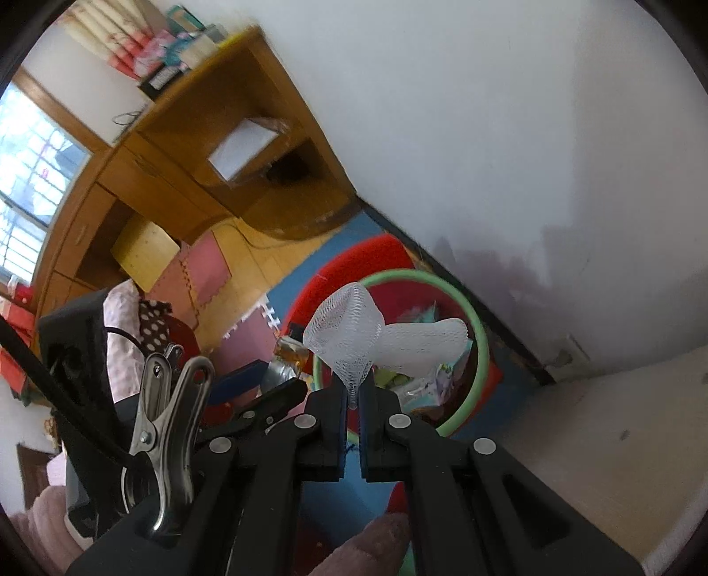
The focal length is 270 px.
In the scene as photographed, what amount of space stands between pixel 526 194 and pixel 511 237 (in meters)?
0.108

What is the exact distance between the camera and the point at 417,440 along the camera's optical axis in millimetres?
72

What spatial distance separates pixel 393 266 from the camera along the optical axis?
0.452 metres

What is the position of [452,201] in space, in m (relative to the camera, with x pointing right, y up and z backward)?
(0.174, 0.170, -0.445)

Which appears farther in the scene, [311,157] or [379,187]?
[311,157]

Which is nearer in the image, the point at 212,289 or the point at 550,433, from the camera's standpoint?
the point at 550,433

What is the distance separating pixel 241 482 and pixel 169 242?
1860 mm

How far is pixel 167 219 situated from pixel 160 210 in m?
0.083

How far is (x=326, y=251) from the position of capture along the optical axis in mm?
1060

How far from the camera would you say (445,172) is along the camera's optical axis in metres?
0.388

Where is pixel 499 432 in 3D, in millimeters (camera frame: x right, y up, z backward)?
(377, -353, -581)

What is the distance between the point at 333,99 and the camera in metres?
0.459

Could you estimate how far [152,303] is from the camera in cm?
81.1

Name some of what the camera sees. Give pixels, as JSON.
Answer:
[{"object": "white foam net sleeve", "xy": [354, 332]}]

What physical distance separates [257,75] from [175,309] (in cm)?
128.2

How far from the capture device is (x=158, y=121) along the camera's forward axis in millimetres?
591

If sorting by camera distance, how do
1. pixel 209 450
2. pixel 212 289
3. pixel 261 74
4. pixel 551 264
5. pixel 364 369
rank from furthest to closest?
pixel 212 289 > pixel 261 74 > pixel 551 264 > pixel 364 369 > pixel 209 450

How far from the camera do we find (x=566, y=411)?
33.3cm
